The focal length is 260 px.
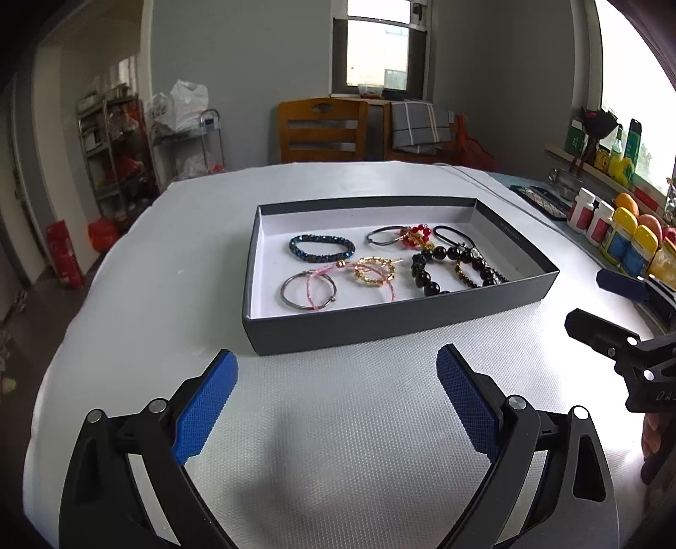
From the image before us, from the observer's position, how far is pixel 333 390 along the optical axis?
0.517 feet

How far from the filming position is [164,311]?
203mm

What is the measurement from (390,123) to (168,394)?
1218 millimetres

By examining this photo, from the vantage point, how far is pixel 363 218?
306 mm

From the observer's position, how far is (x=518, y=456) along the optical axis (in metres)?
0.042

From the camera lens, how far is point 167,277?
0.783 ft

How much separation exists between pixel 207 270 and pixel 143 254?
12.4 centimetres

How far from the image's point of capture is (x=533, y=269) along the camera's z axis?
0.230 metres

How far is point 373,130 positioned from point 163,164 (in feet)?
3.488

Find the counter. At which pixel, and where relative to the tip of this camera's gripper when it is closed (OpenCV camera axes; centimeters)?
(338, 422), offset (0.1, 5.2, 1.0)

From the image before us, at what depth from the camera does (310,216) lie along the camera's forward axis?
0.291 m

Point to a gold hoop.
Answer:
(374,270)

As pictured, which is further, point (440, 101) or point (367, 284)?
point (440, 101)

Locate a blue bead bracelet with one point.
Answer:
[321,248]

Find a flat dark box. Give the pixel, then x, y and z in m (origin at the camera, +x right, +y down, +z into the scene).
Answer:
(380,325), at (0.029, 0.032, 0.176)

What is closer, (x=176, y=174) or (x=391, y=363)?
(x=391, y=363)

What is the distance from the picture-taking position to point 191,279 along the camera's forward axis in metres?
0.237

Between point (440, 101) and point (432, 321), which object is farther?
point (440, 101)

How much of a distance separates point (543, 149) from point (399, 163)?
819mm

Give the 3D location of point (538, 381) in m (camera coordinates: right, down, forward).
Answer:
(0.161, 0.082, 0.150)

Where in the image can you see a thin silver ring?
(306, 290)

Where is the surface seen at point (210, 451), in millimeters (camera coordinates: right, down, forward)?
(-77, 104, 118)
